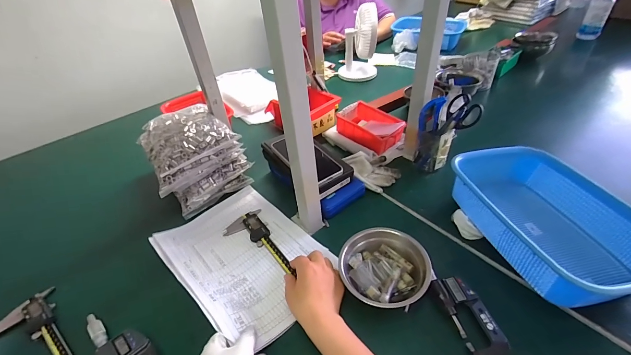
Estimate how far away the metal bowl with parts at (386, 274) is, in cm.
46.0
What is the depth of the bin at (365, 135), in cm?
75.0
